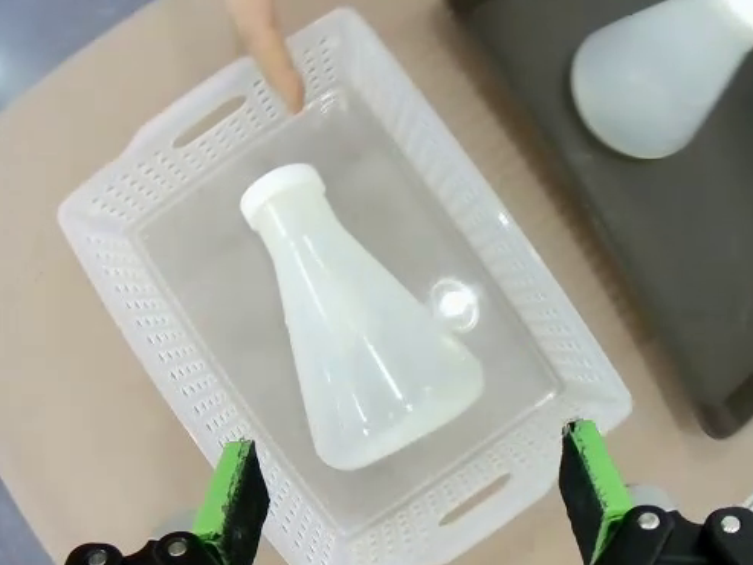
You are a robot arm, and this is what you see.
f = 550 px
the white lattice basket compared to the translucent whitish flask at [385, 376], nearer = the translucent whitish flask
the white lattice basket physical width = 0.207 m
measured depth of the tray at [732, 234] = 0.377 m
